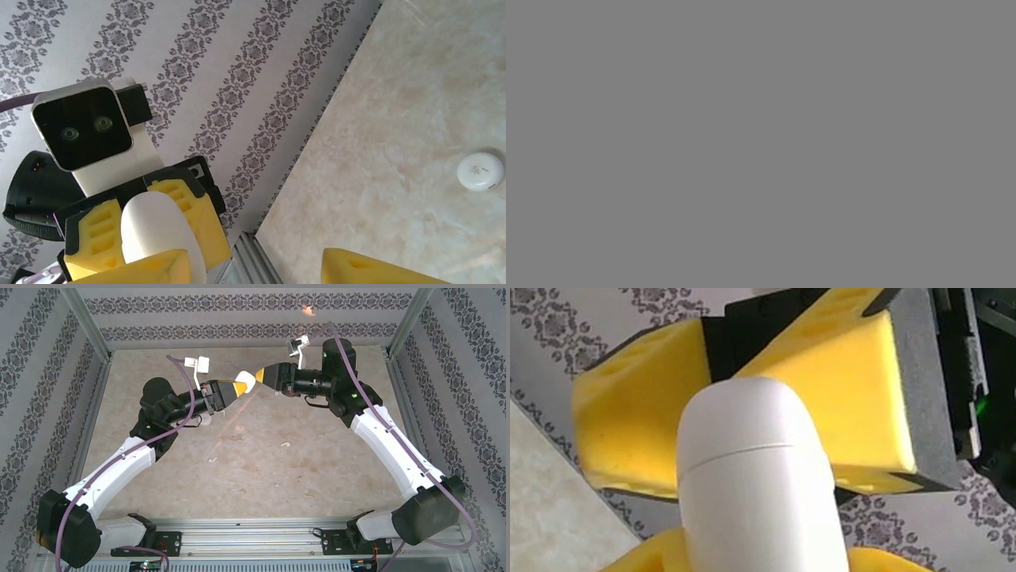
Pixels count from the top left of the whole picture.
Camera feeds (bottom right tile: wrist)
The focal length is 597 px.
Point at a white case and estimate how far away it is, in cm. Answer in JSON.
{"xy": [763, 554], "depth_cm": 7.2}
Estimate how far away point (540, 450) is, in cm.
69.2
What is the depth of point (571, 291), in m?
0.764
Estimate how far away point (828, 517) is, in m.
0.078
